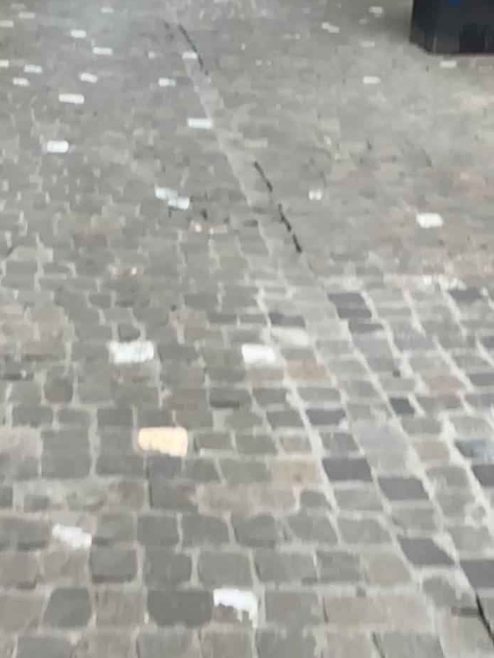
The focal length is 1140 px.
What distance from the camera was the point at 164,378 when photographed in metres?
2.79

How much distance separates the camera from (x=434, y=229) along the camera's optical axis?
3.93 meters

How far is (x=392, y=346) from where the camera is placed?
3.06m

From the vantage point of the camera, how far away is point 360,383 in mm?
2852

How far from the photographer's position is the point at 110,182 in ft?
13.6

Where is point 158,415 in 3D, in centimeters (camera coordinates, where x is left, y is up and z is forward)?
(20, -20, 261)

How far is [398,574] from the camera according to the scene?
84.8 inches

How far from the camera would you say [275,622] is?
6.53ft

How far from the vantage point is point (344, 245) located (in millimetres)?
3742

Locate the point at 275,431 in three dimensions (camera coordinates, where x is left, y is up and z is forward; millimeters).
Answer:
(-65, -232, 2600)

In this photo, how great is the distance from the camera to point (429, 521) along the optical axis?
7.62ft
